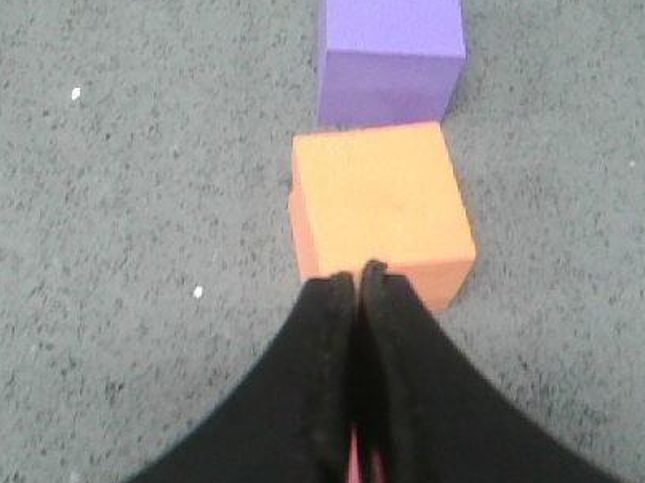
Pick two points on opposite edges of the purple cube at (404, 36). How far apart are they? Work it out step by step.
True span ≈ 6.3 cm
Opposite edges: (319, 36), (463, 36)
Apparent span = 463 − 319 = 144 px
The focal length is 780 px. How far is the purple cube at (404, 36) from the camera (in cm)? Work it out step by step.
Depth = focal length × true span ÷ apparent span = 780 × 6.3 ÷ 144 = 34.1 cm
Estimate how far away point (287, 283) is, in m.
0.338
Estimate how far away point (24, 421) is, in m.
0.298
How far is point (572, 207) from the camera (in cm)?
37.3
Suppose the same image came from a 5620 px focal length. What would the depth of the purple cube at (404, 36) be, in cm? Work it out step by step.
Depth = focal length × true span ÷ apparent span = 5620 × 6.3 ÷ 144 = 245.9 cm
